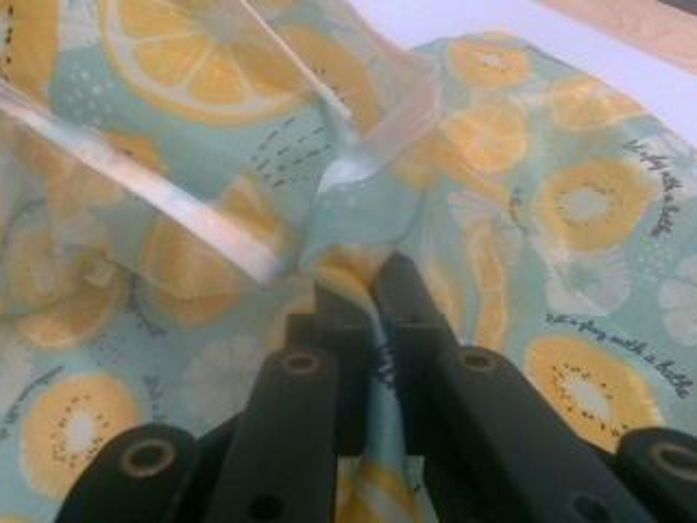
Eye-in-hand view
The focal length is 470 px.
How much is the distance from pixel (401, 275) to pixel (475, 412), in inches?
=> Approximately 1.8 inches
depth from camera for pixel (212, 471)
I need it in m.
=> Approximately 0.060 metres
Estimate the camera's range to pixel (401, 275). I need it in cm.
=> Approximately 10.5 centimetres
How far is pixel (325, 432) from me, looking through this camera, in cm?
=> Approximately 6.0 centimetres
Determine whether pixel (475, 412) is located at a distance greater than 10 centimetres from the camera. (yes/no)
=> No
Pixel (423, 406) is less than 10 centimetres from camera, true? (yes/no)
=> Yes
